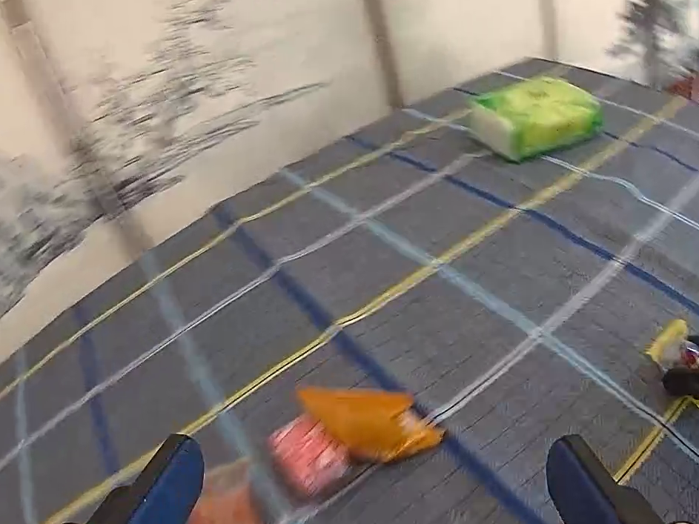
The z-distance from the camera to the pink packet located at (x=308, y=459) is 25 cm.
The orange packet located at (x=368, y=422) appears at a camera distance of 25 cm.
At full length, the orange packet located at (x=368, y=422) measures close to 8 cm.
